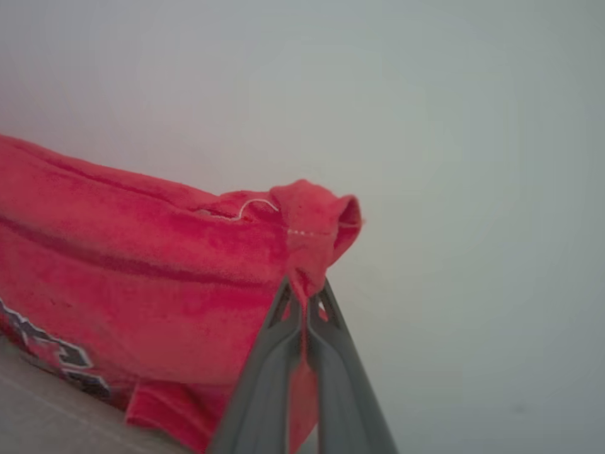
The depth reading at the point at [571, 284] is 193 mm.
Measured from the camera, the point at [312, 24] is 158 mm away.
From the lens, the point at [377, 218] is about 203 mm away.
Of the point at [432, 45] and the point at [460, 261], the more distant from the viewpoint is the point at [460, 261].
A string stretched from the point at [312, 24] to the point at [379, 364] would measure 249 mm.
